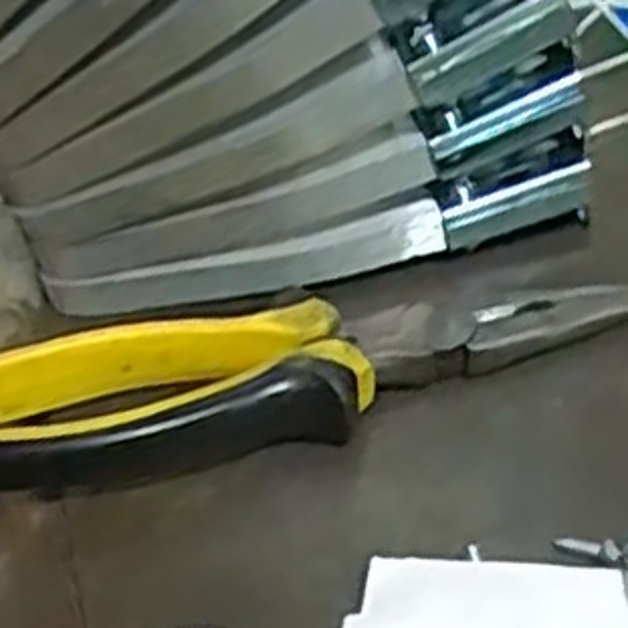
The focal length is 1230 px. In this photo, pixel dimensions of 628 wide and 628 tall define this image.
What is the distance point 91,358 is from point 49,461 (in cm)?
3.8

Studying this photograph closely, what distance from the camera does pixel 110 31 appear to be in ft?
0.987

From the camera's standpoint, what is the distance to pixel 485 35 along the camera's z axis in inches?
12.64

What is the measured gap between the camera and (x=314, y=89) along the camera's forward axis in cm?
31.9

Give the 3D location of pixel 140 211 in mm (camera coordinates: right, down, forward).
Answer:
(-47, -28, 335)

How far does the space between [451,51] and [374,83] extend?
21 millimetres

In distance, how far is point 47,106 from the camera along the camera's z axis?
1.033 feet

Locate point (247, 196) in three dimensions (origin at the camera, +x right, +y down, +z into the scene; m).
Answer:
(-0.018, -0.031, 0.333)

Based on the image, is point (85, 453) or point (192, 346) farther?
point (192, 346)

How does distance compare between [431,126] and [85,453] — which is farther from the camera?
[431,126]

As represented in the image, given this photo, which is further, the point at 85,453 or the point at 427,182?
the point at 427,182

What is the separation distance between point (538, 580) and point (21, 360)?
0.138 m

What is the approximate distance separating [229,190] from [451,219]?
0.065 m

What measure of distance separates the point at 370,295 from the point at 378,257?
0.038 feet

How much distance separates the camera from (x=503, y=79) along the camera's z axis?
32.9 cm

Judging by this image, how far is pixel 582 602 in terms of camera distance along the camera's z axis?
25.6cm

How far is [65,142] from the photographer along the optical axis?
1.056 feet

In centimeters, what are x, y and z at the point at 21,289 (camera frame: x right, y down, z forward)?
(-8.8, -0.7, 37.1)

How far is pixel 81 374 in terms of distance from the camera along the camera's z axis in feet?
1.048

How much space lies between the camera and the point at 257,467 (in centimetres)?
30.5

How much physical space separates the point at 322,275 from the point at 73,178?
2.92 inches
